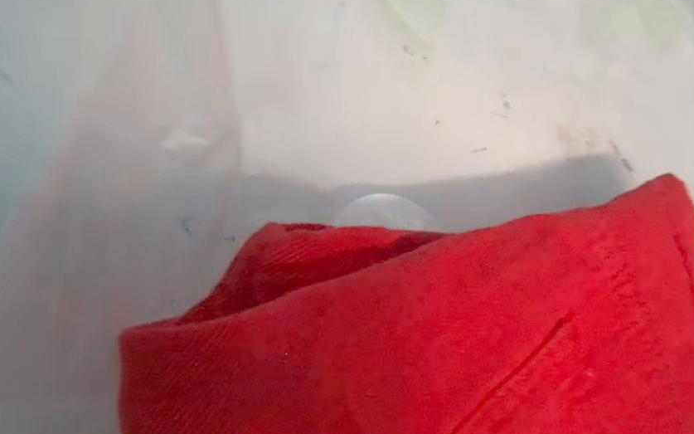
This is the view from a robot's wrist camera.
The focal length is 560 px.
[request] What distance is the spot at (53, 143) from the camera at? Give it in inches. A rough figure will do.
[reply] 7
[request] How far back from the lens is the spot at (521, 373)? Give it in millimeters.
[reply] 169
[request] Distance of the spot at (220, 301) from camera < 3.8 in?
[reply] No.
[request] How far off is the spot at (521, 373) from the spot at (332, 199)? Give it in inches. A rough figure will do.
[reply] 4
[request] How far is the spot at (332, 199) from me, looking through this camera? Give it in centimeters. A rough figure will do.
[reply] 21
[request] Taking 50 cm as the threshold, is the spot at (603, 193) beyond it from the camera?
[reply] No.
